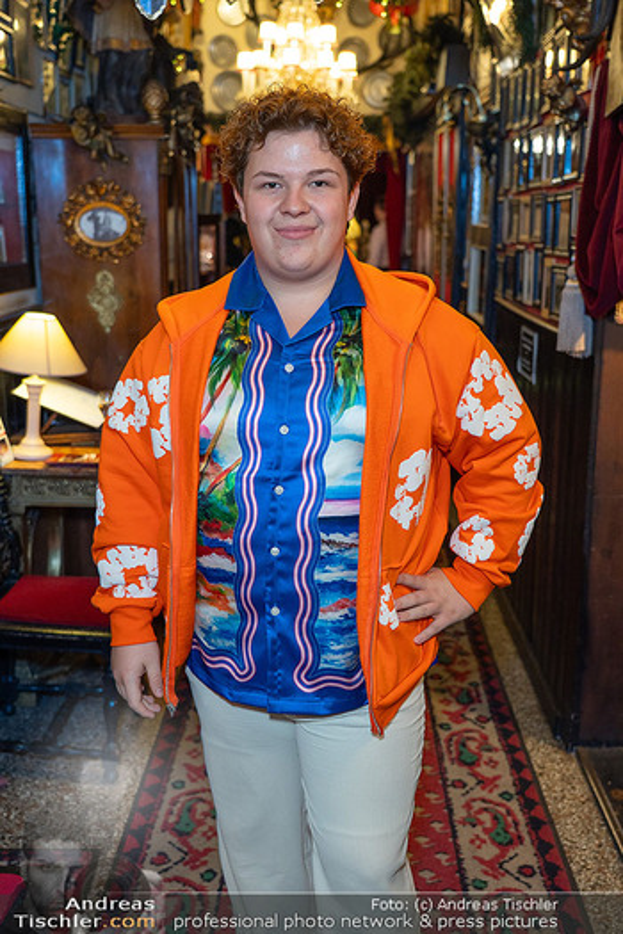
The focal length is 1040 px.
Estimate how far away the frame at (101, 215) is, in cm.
396.9
